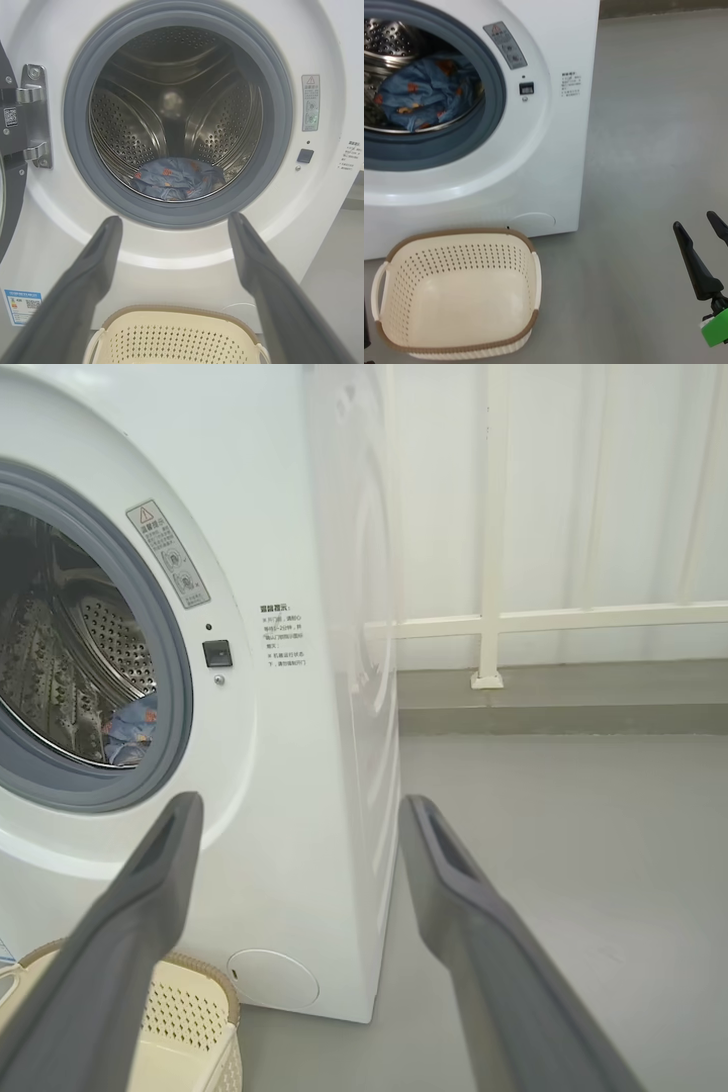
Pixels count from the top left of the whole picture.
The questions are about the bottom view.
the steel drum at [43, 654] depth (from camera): 28.8 in
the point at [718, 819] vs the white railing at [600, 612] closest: The point at [718, 819]
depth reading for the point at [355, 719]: 17.1 in
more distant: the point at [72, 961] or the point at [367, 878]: The point at [367, 878]
